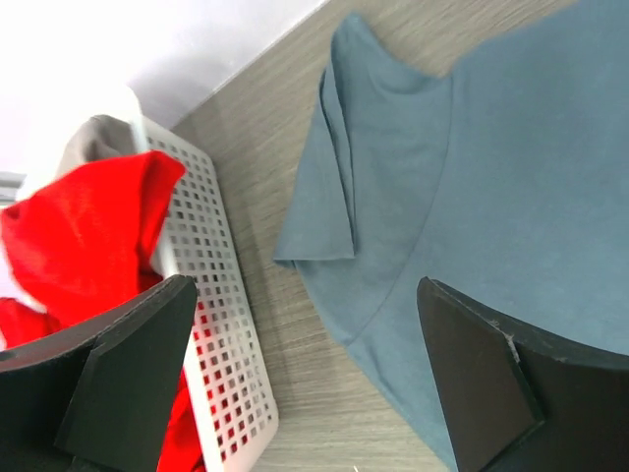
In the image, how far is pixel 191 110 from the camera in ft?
1.348

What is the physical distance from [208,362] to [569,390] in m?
0.252

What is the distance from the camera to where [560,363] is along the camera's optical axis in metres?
0.066

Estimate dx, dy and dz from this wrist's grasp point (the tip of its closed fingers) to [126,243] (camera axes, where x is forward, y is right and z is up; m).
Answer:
(0.089, -0.114, 0.015)

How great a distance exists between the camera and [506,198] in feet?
0.776

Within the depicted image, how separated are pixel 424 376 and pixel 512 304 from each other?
0.080 meters

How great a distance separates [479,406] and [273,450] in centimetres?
31.3

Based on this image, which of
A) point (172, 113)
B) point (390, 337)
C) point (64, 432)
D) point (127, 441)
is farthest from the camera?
point (172, 113)

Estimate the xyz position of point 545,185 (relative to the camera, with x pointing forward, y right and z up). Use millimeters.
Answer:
(224, 135, 31)

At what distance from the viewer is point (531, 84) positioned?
22.6 centimetres

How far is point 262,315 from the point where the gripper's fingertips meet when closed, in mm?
221

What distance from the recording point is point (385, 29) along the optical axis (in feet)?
0.919

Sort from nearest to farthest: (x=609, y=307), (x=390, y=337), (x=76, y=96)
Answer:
1. (x=609, y=307)
2. (x=390, y=337)
3. (x=76, y=96)

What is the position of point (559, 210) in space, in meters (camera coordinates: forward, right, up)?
(0.220, 0.141, 0.016)

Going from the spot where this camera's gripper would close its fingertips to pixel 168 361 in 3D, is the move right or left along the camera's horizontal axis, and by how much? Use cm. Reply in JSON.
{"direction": "left", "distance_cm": 4.3}

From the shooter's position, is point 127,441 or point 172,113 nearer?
point 127,441

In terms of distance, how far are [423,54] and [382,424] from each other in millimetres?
270

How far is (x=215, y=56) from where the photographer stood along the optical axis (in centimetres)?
33.8

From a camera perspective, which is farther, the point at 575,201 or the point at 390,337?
the point at 390,337

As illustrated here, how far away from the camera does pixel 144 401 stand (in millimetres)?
103

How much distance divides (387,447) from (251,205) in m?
0.234

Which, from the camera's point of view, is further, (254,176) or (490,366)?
(254,176)

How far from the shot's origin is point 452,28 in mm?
252

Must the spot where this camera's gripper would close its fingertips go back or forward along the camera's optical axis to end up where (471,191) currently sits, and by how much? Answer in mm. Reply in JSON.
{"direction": "forward", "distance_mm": 99}

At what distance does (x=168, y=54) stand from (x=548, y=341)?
34.3cm

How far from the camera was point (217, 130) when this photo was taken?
0.390m

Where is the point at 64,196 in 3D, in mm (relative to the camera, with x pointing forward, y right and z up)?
(235, -154, 26)
